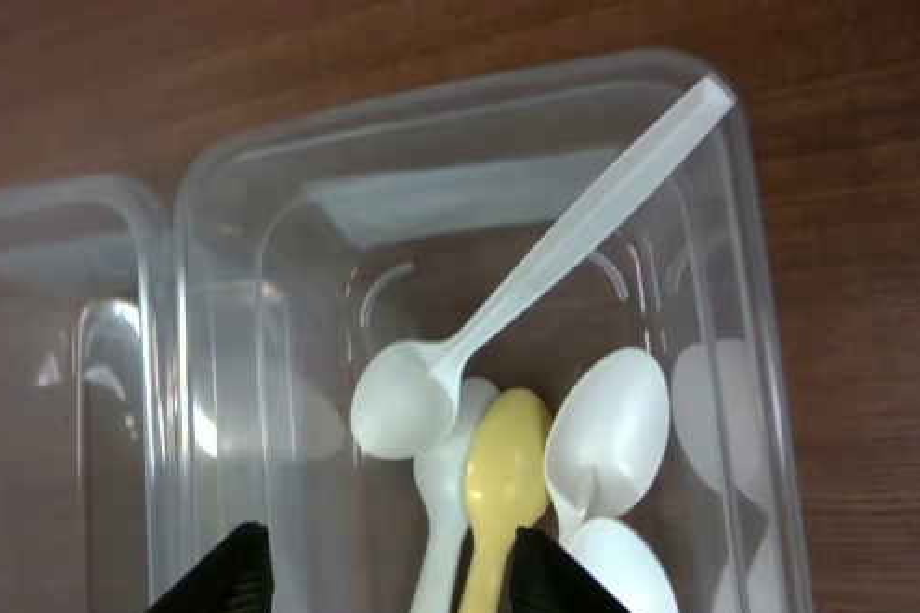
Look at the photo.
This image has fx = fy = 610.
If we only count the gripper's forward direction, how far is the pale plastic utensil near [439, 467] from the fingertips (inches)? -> About 4.3 inches.
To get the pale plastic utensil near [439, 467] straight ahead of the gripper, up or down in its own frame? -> Down.
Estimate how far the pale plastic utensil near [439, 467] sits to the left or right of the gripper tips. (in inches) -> Right 0.7 inches.
